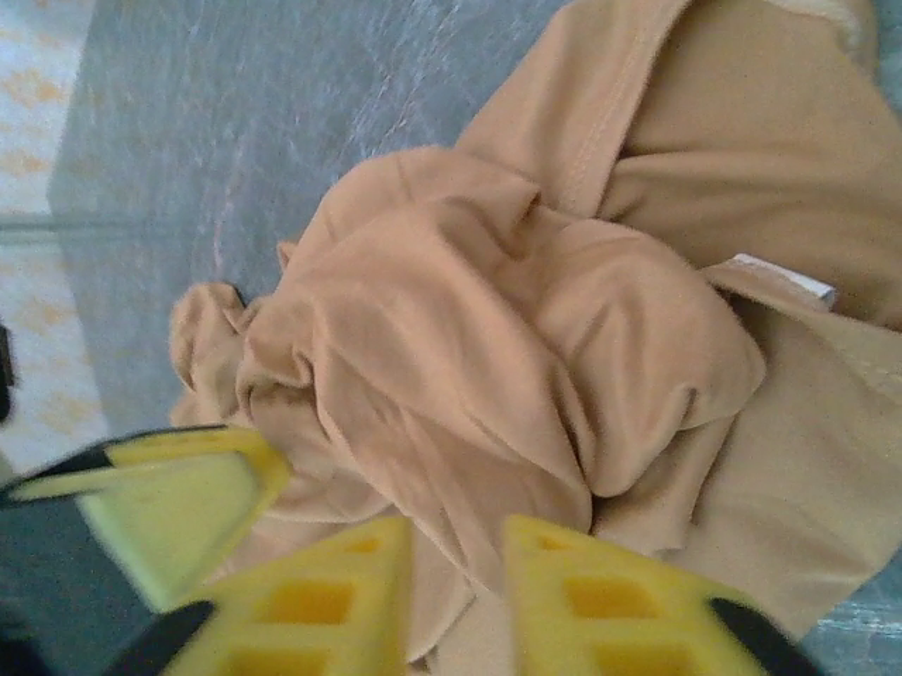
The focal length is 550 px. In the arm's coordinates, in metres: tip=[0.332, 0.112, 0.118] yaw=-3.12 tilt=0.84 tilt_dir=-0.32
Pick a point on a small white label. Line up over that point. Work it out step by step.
Small white label: at (785, 279)
Where the gripper would land: (650, 437)
Offset right in the image ≈ 0.021 m
Offset up in the image ≈ 0.041 m
Image right, in the arm's axes = (cos(yaw), sin(yaw)) = (cos(-3.12), sin(-3.12)) = (-1.000, -0.022)
Image up, in the arm's axes = (-sin(yaw), cos(yaw)) = (0.022, -1.000)
Move = offset right × image right + offset up × image up = 0.021 × (-1.000, -0.022) + 0.041 × (0.022, -1.000) = (-0.020, -0.041) m
New position = tip + move = (0.332, 0.112) + (-0.020, -0.041) = (0.312, 0.071) m
Length of the move = √((-0.020)² + (-0.041)²) = 0.046 m
Lined up before moving (within 0.02 m)? 0.046 ≥ 0.02, so no
